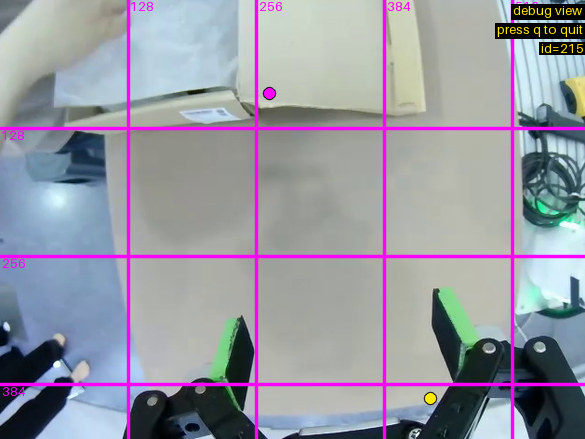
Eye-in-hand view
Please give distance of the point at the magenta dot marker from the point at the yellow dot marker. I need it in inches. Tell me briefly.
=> 19.5 inches
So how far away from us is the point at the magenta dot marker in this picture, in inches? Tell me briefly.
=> Looks like 12.5 inches.
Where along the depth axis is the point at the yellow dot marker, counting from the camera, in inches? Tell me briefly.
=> Close to 17.8 inches.
